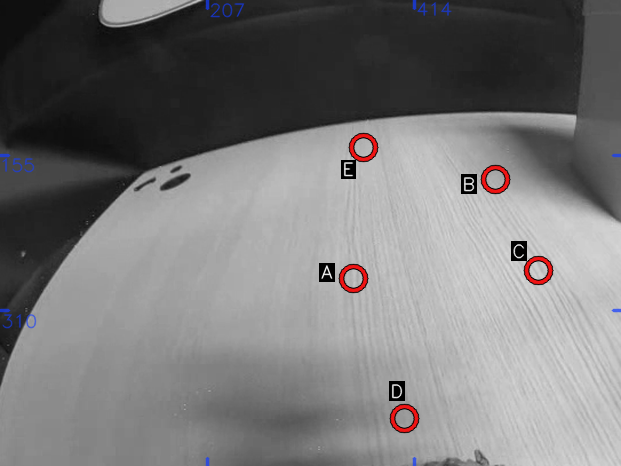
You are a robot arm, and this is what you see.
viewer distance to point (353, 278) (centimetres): 27.0
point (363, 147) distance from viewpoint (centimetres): 51.8
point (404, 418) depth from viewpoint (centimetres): 16.1
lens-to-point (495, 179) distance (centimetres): 36.6
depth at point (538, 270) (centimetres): 22.9
